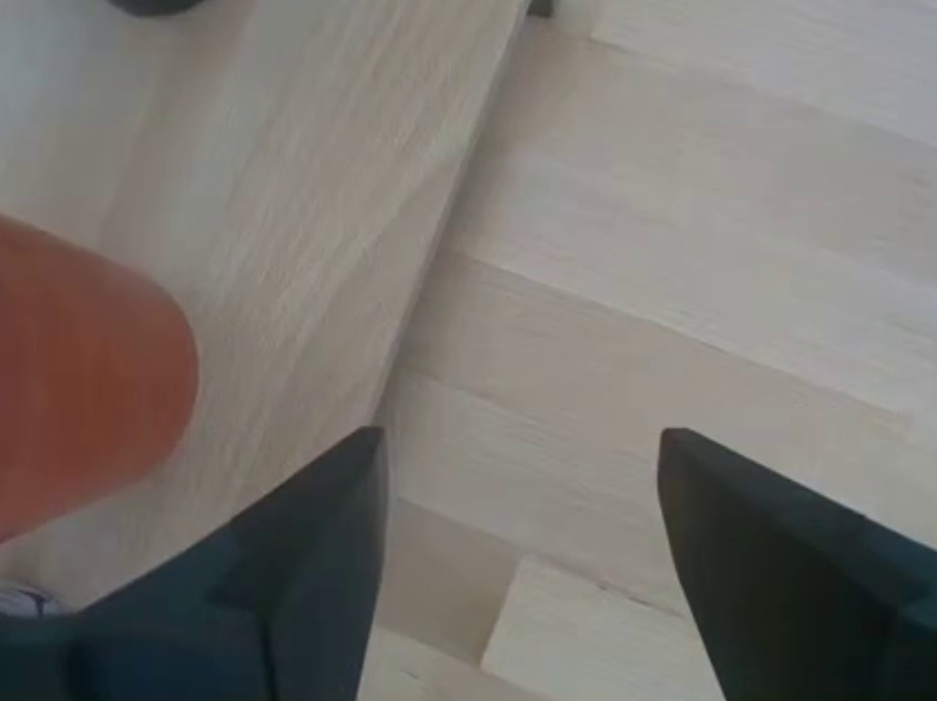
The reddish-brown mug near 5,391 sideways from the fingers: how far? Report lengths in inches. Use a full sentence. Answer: Compared with the fingertips, the reddish-brown mug near 5,391 sits off to the side by 4 inches to the left.
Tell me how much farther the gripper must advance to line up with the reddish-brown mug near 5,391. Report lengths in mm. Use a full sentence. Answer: Measured along the approach axis, the fingertips are short of the reddish-brown mug near 5,391 by 41 millimeters.
